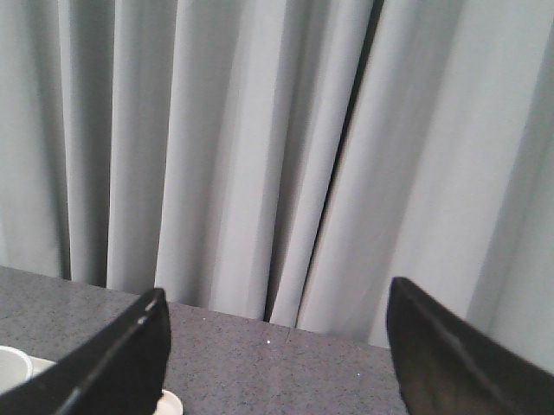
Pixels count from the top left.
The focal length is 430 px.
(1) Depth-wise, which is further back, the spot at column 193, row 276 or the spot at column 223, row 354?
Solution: The spot at column 193, row 276.
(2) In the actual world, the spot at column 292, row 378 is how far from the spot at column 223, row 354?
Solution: 99 millimetres.
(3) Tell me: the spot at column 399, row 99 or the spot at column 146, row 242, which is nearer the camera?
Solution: The spot at column 399, row 99.
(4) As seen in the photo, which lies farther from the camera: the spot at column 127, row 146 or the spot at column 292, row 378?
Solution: The spot at column 127, row 146.
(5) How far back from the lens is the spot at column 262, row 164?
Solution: 619 millimetres.
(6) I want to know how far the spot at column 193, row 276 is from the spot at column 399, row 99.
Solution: 427 millimetres.
